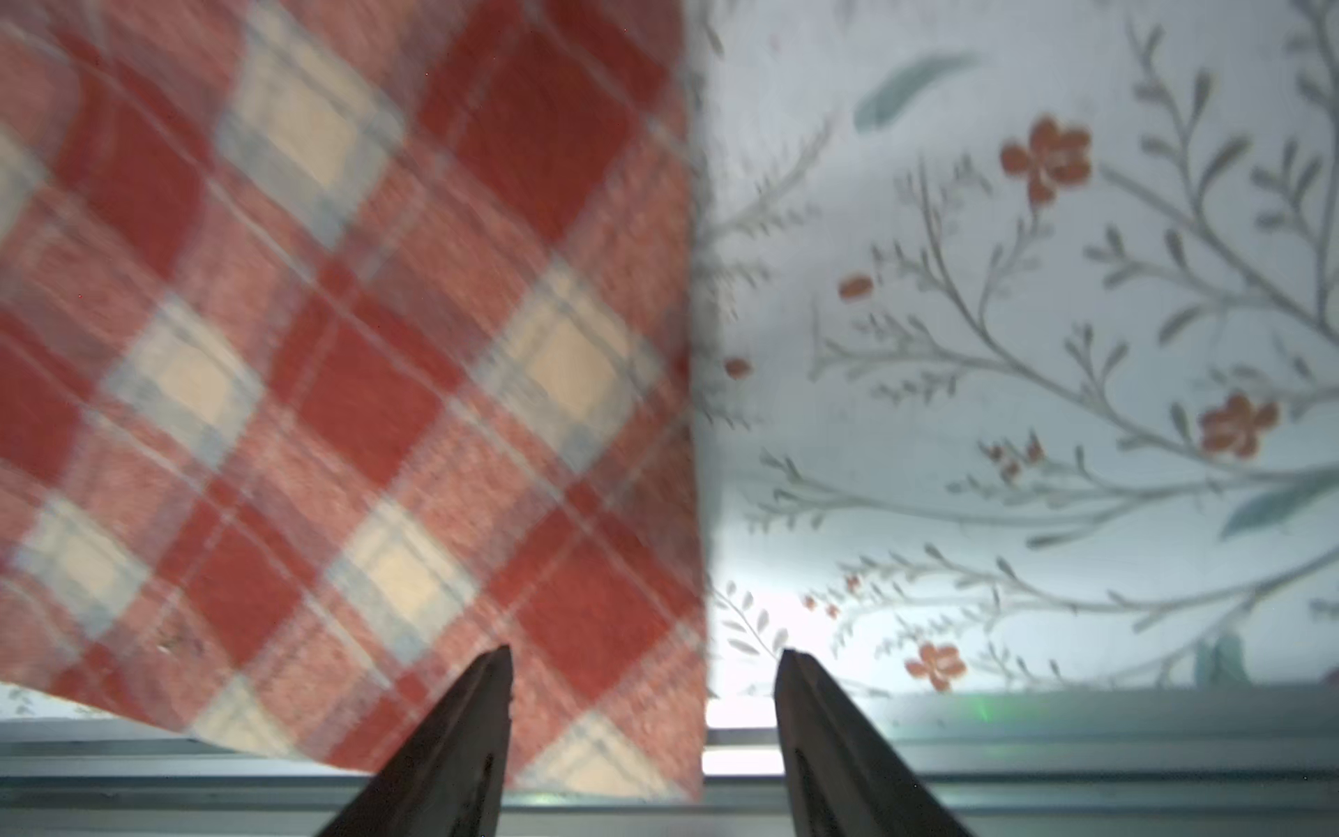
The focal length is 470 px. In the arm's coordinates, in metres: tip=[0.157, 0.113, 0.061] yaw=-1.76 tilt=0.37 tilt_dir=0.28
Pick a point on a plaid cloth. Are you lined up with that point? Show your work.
Plaid cloth: pixel (346, 451)
Spot straight below the gripper: (687, 561)
Error right in the image: about -0.116 m
Error up in the image: about 0.030 m
Image right, in the arm's axes = (cos(yaw), sin(yaw)) = (cos(-1.76), sin(-1.76)) = (-0.188, -0.982)
Image up, in the arm's axes = (-sin(yaw), cos(yaw)) = (0.982, -0.188)
Move = error right * image right + error up * image up = -0.116 * (-0.188, -0.982) + 0.030 * (0.982, -0.188) = (0.051, 0.108) m
Goal = tip + move = (0.157, 0.113) + (0.051, 0.108) = (0.208, 0.221) m
Distance to move = sqrt(0.051^2 + 0.108^2) = 0.119 m
Lined up (within 0.02 m)? 0.119 >= 0.02, so no
